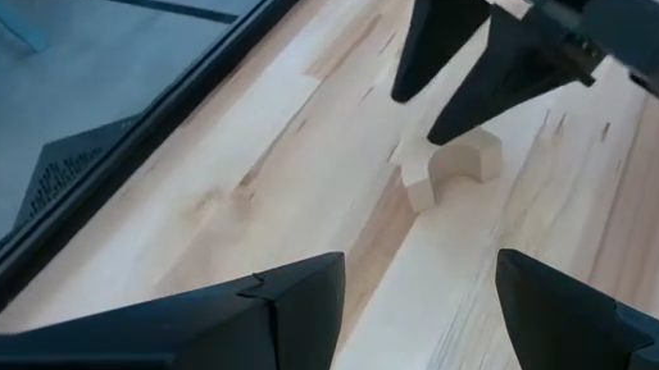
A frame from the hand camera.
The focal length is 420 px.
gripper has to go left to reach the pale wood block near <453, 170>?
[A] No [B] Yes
A
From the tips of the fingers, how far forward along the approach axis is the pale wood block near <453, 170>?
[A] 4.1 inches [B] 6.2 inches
B
